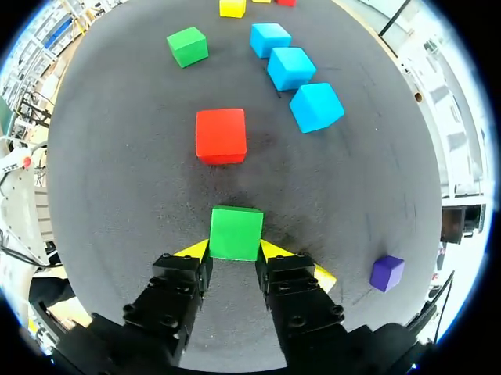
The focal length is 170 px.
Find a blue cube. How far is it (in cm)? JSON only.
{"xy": [315, 105], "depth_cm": 9.6}
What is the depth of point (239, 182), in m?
0.12
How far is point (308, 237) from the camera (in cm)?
11.6
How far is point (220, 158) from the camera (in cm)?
9.9
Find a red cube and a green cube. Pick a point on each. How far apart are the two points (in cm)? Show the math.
Red cube: pixel (220, 132), depth ~ 9.1 cm
Green cube: pixel (236, 226), depth ~ 8.4 cm
Gap across the image ~ 5.2 cm
Depth gap = 9.1 - 8.4 = 0.7 cm
Straight-line distance = sqrt(gap across the image**2 + depth gap**2) = sqrt(5.2**2 + 0.7**2) = 5.2 cm
